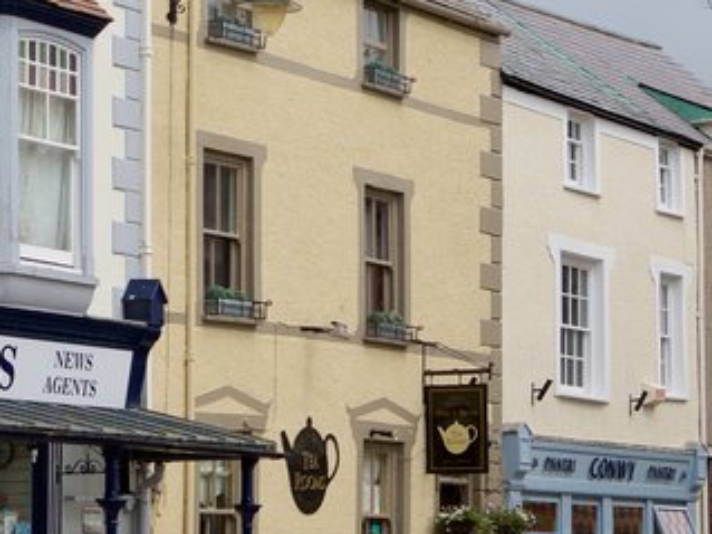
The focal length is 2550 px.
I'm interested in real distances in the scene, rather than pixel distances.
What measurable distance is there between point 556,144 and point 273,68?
21.7ft

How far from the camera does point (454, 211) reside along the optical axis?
2916 centimetres

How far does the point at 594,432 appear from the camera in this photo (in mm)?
32221

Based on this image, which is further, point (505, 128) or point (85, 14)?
point (505, 128)

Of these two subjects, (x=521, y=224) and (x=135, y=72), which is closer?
(x=135, y=72)

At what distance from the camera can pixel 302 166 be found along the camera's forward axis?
86.8 ft

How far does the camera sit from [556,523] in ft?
102

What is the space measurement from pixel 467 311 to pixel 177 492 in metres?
6.10

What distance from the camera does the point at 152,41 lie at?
24.2 meters

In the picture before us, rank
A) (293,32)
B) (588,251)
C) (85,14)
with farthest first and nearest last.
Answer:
(588,251), (293,32), (85,14)

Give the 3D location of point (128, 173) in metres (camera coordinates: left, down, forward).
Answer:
(2.07, -0.86, 23.20)

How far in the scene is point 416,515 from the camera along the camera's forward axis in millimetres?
28039

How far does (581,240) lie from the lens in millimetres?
32154

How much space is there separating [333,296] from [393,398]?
5.32 feet

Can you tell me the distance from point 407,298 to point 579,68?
723cm

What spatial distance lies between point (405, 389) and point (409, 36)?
12.9 feet

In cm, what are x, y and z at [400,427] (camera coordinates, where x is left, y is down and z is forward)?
(-48, 175, 2796)

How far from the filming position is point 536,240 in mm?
31032

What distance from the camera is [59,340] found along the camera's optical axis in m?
22.1

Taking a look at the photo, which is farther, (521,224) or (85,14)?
(521,224)

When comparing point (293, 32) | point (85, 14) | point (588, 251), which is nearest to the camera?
point (85, 14)

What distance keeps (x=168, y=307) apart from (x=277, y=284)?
1.91 metres

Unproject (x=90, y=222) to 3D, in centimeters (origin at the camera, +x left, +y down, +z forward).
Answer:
(234, -40, 2252)
